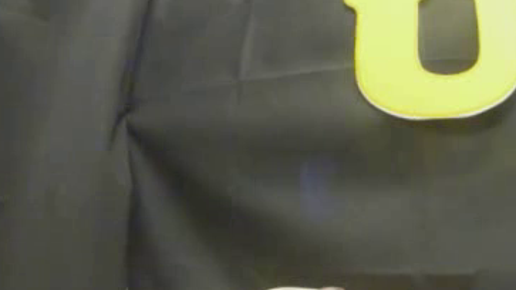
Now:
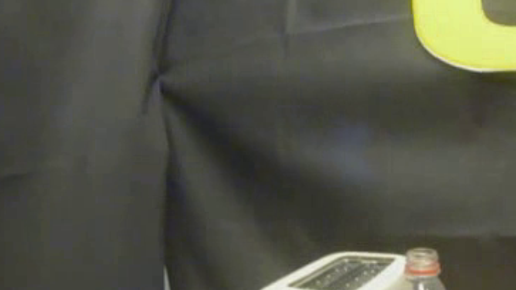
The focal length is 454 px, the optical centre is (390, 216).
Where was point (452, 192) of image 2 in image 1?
[386, 231]
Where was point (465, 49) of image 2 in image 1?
[400, 97]
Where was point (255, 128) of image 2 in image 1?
[209, 167]
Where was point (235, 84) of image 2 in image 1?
[193, 125]
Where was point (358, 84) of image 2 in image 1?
[303, 129]
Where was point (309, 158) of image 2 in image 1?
[257, 196]
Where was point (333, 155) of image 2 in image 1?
[279, 194]
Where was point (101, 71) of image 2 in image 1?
[72, 110]
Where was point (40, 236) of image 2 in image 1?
[14, 261]
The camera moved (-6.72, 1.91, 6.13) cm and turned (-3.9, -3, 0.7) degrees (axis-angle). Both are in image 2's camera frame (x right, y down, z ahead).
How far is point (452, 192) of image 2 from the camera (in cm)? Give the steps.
Same point in image 1: (386, 231)
Lens distortion: small
With the camera's turn undone = (386, 231) rotated by (3.9, 3, -0.7) degrees = (410, 200)
Shift in x = 410 − 452 = -42 px
Pixels from centre = 410 − 390 = 20 px
Depth = (focal length × move right − pixels from centre × move ahead) / shift = (454 × (-6.72) − 20 × 6.13) / (-42) = (-3050.88 − 122.6) / (-42) = -3173.48 / (-42) = 75.6 cm
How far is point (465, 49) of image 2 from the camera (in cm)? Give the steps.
Same point in image 1: (400, 97)
Lens distortion: too large to triangulate
Depth ≈ 70.5 cm
